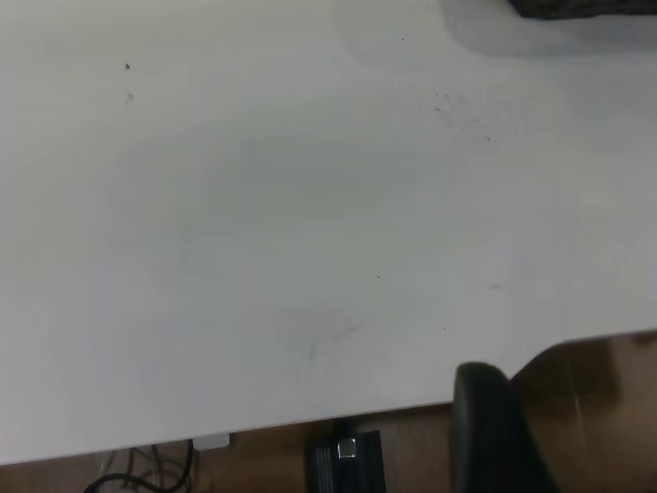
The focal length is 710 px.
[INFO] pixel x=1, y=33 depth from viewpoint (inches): 18
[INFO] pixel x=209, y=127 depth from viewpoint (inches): 17
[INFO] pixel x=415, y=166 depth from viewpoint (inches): 17
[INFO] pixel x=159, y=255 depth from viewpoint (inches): 16
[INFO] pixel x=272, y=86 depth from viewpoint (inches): 18
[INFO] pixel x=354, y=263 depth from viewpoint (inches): 16
